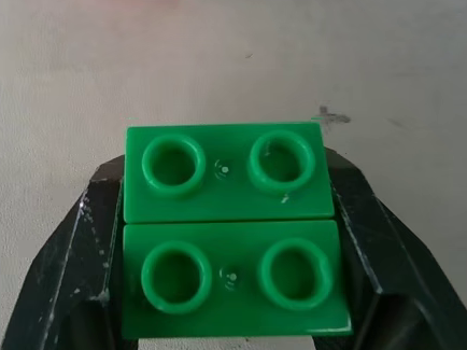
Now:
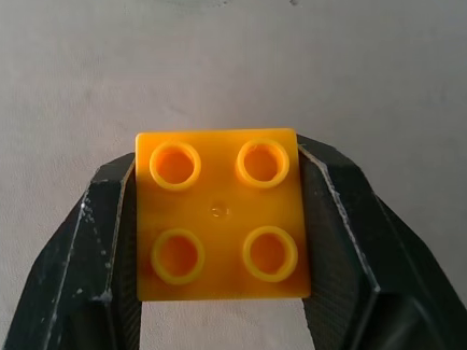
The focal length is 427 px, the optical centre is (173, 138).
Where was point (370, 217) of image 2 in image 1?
on the gripper
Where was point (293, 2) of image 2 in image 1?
hidden
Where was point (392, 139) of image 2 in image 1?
out of view
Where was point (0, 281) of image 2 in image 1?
out of view
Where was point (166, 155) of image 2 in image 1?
moved
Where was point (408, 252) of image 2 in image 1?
on the gripper
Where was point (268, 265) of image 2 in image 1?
moved
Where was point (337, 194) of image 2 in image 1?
on the gripper
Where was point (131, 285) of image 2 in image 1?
on the gripper
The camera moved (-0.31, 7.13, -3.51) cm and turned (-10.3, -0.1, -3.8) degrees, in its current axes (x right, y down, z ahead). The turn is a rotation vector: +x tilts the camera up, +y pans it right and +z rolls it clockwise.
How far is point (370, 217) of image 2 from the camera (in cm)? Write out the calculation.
Same point in image 1: it moves with the camera, so can't triangulate
Depth by eye ≈ 6.7 cm
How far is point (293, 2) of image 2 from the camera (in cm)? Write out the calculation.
Same point in image 1: hidden, so can't triangulate
Depth by eye ≈ 13.7 cm
